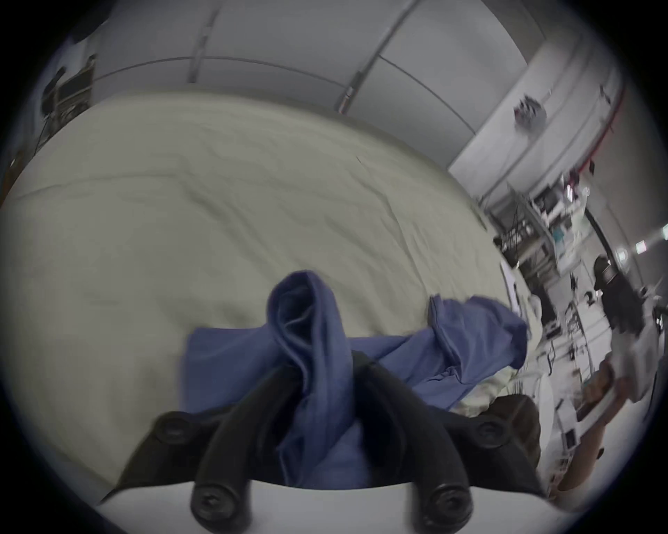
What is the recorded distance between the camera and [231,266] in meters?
0.180

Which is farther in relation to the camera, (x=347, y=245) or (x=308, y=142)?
(x=308, y=142)

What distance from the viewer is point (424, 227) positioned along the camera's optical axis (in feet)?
1.304

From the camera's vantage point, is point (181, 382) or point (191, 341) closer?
point (181, 382)

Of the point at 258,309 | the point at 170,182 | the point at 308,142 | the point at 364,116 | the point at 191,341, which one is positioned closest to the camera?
the point at 191,341

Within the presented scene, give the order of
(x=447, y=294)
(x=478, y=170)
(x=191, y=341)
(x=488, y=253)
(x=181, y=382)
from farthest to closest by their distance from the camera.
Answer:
(x=478, y=170)
(x=488, y=253)
(x=447, y=294)
(x=191, y=341)
(x=181, y=382)

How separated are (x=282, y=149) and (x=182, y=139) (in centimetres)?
20.7

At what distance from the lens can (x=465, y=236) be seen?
1.643 feet

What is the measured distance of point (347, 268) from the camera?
242 millimetres

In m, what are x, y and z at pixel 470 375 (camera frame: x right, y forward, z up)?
(0.163, 0.178, -0.129)

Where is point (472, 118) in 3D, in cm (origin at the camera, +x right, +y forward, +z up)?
(121.5, 110.9, 130.9)

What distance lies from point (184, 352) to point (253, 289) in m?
0.087

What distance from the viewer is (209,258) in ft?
0.570

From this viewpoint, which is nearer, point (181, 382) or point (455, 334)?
point (181, 382)

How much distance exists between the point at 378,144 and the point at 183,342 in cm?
81.5

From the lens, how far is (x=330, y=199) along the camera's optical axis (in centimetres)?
30.6

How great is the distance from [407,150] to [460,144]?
1.100 metres

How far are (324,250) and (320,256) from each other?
0.039ft

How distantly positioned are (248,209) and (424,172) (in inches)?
29.24

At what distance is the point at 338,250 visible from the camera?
0.826 ft

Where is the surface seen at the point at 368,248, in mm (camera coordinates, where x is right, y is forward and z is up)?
(49, 279, 28)

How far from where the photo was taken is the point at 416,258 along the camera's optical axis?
319mm

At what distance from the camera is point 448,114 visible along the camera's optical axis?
1.097 metres
